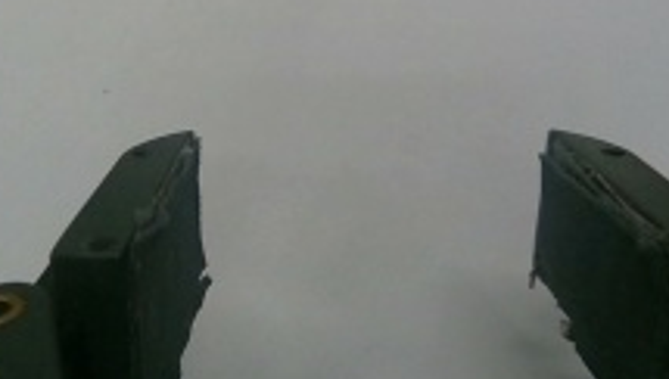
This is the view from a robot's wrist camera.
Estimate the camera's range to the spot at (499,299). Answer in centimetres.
12.8 cm
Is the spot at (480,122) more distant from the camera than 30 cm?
no
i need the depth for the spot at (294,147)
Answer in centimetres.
15.2 cm
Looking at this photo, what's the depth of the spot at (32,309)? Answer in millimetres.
68 mm
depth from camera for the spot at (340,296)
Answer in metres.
0.132 m
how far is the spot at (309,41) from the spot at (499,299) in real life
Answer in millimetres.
79 mm
